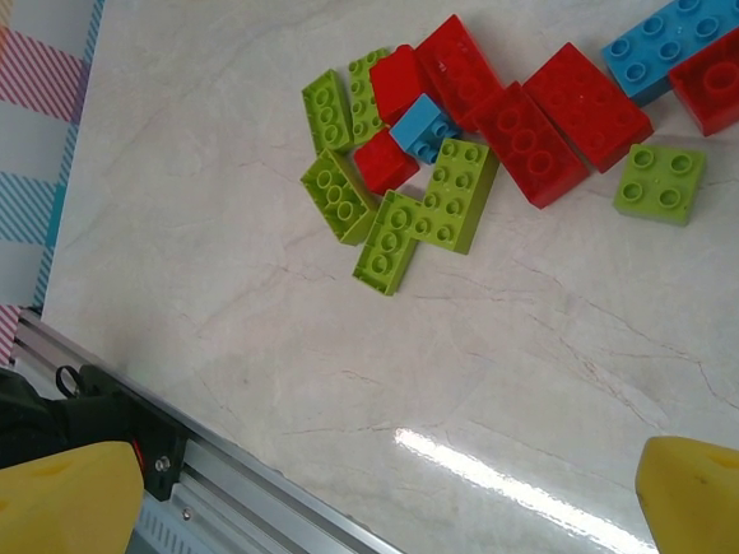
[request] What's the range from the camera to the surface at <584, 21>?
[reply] 27.6 cm
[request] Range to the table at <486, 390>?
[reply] 28.9 cm
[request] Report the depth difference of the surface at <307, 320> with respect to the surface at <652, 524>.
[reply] 28.8 cm
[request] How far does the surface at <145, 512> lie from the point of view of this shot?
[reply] 47.3 cm
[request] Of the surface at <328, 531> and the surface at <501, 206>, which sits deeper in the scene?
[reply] the surface at <328, 531>
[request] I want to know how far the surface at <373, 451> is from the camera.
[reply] 33.1 cm
